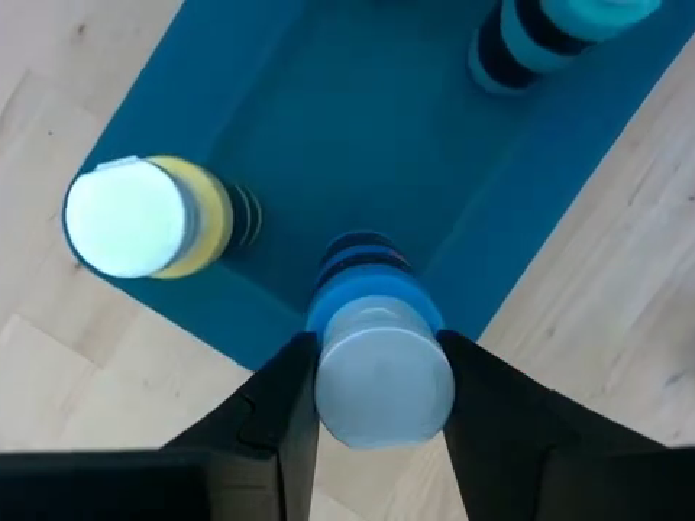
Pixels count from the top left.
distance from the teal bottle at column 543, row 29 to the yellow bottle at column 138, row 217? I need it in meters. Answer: Straight line: 0.128 m.
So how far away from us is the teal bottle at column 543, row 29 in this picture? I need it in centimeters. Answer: 14.3 cm.
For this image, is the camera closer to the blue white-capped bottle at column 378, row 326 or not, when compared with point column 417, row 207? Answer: Yes
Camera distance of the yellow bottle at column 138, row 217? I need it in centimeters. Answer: Estimated at 10.1 cm.
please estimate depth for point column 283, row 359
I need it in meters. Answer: Depth: 0.088 m.
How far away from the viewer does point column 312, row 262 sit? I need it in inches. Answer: 8.0 in.
